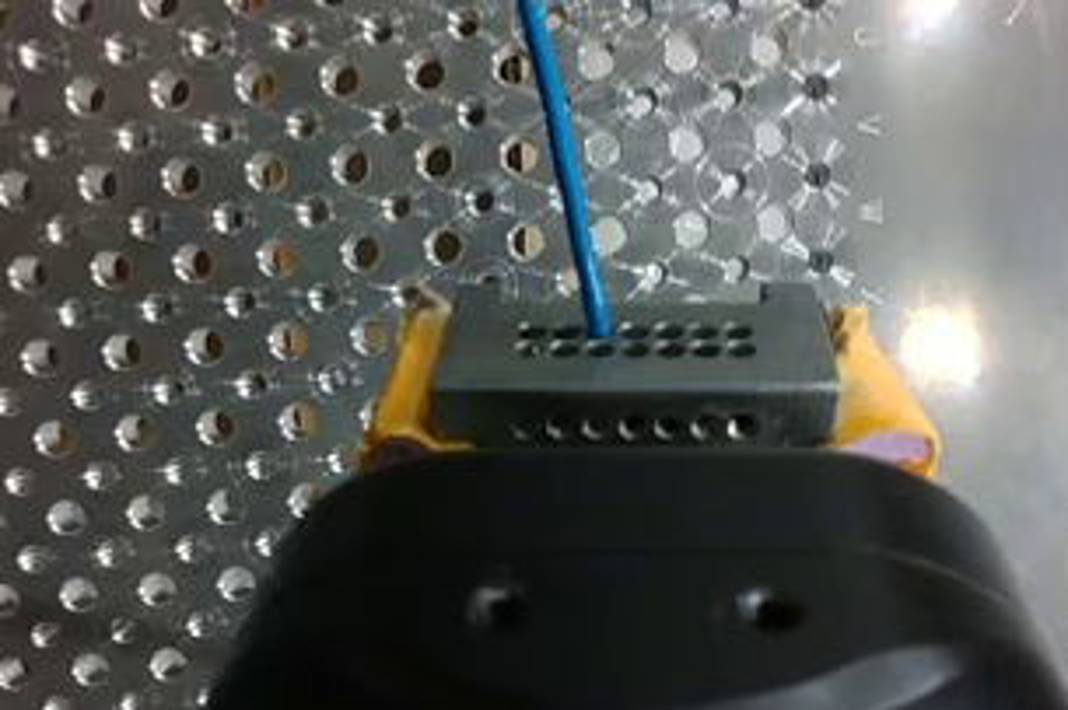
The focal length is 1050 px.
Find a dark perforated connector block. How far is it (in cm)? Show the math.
Position in the image: (712, 375)
Edge pixels: (438, 367), (830, 363)
Apparent size = √((830 − 438)² + (367 − 363)²) = 392 px
Physical size ≈ 4.6 cm
Depth = focal length × physical size ÷ apparent size = 1050 × 4.6 ÷ 392 = 12.3 cm
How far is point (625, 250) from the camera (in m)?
0.253
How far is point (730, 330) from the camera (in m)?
0.129
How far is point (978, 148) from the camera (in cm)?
25.0
